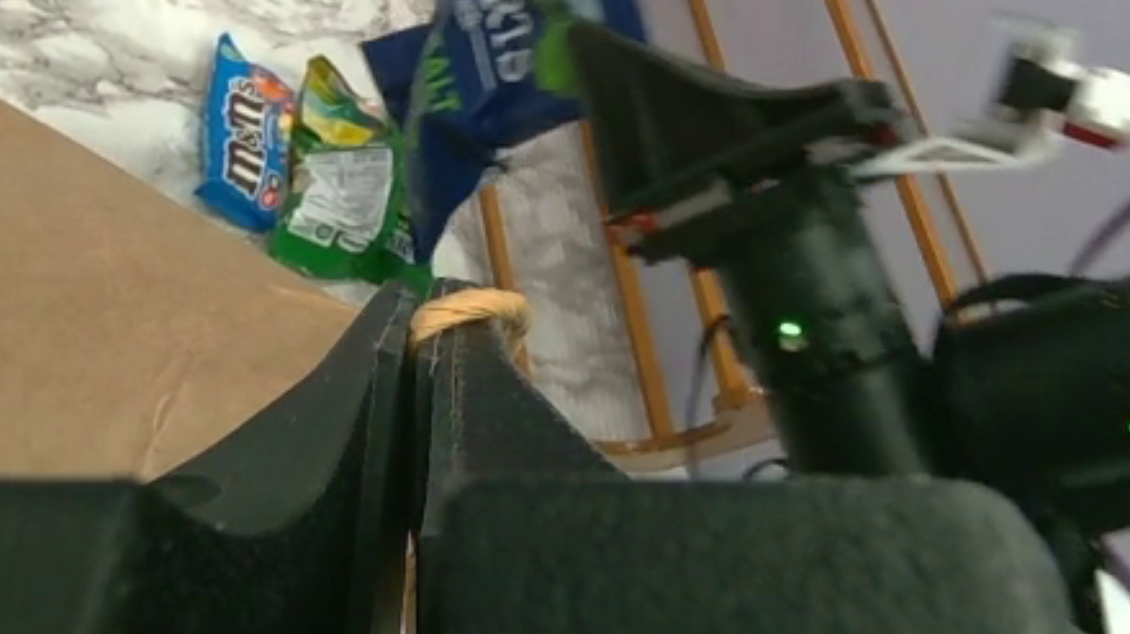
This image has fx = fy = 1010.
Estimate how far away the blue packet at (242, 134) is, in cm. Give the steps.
Physical size ≈ 5.5 cm
Edge pixels: (202, 130), (289, 139)
Apparent size = √((289 - 202)² + (139 - 130)²) = 87 px
Depth = focal length · physical size / apparent size = 1010 · 5.5 / 87 = 63.9 cm
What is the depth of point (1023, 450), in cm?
29.3
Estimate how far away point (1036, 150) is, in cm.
29.4
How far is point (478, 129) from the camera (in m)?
0.432
